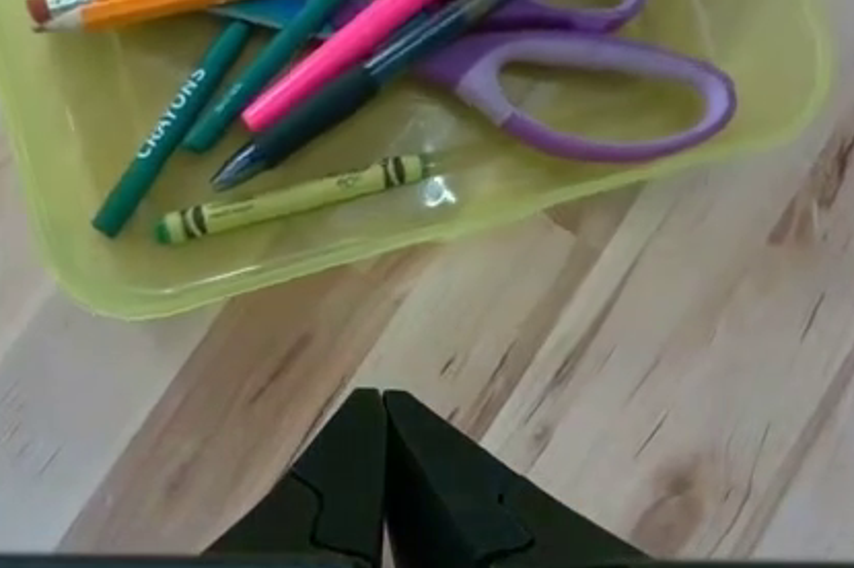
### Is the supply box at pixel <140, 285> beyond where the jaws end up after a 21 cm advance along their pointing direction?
no

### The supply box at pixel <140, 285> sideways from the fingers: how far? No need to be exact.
To be in line with the supply box at pixel <140, 285>, the fingertips should slide 7 cm to the left.

